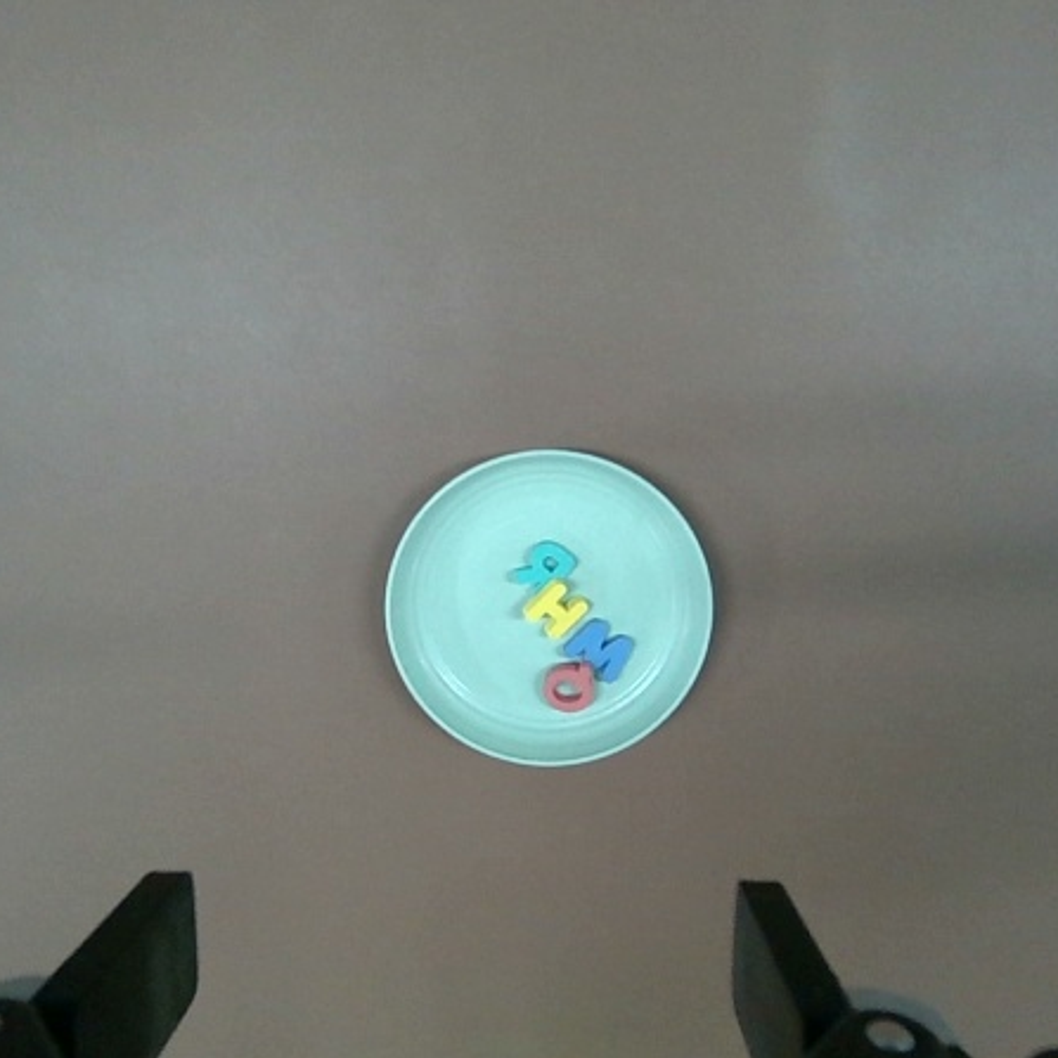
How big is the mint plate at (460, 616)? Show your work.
Actual size ≈ 20.2 cm
Opposite edges: (384, 608), (713, 608)
Apparent size = 713 - 384 = 329 px
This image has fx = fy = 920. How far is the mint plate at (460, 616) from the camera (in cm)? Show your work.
Distance from the camera = focal length * actual size / apparent size = 920 * 20.2 / 329 = 56.5 cm
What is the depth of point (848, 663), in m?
0.59
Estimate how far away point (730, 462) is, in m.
0.56
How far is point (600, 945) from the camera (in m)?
0.64
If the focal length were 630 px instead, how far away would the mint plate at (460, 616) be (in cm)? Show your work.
Distance from the camera = focal length * actual size / apparent size = 630 * 20.2 / 329 = 38.7 cm
